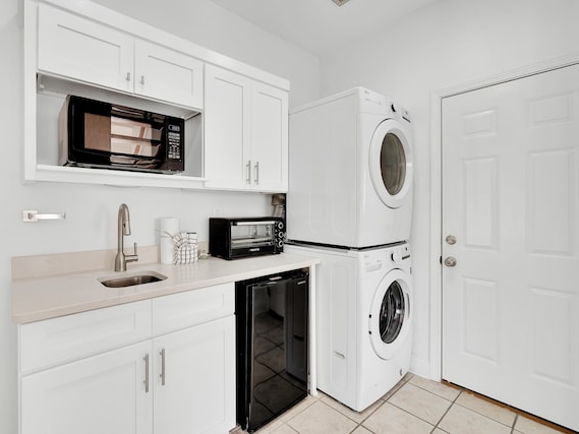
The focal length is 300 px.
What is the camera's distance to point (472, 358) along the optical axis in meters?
2.12

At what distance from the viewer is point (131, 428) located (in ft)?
4.08

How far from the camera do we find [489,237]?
2.05 m

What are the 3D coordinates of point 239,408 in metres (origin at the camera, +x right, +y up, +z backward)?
(-0.29, -1.10, -1.70)

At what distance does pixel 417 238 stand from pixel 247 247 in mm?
1324

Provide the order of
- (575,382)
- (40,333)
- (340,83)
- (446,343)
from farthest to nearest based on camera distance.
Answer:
1. (340,83)
2. (446,343)
3. (575,382)
4. (40,333)

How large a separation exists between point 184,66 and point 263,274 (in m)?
1.29

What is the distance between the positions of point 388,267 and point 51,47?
7.19 feet

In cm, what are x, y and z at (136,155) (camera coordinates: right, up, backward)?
(-81, 33, -155)

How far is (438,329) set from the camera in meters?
2.27

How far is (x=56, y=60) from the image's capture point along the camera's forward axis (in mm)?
1284

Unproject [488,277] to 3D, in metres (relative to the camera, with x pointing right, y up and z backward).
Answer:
(1.34, -0.41, -2.06)

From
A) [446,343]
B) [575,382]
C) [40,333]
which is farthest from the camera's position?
[446,343]

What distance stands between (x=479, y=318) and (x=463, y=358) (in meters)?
0.32

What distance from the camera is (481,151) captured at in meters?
2.07

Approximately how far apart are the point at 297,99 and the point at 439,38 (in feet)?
3.96

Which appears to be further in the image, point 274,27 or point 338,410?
point 274,27

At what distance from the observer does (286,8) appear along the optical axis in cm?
229

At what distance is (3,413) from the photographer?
55.7 inches

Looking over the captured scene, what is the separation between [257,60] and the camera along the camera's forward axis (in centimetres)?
252

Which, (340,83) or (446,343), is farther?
(340,83)

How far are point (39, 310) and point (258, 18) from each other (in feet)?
8.12

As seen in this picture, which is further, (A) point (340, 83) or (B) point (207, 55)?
(A) point (340, 83)
